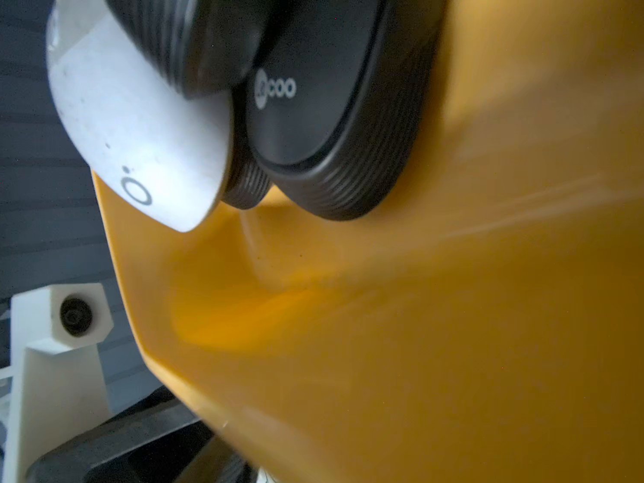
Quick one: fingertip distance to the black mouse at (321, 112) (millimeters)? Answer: 86
